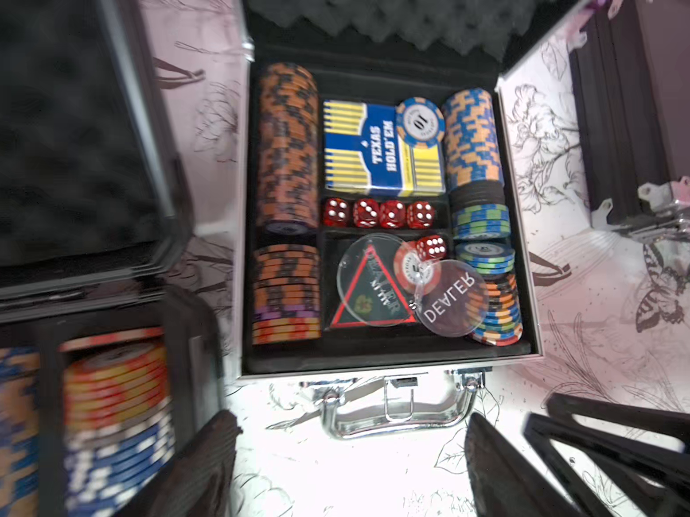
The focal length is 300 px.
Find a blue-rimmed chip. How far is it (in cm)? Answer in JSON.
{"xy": [420, 122], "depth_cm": 22.7}
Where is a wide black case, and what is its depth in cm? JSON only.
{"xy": [71, 109], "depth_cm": 13.0}
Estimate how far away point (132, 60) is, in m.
0.11
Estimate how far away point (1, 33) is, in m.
0.12
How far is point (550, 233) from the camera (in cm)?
26.7
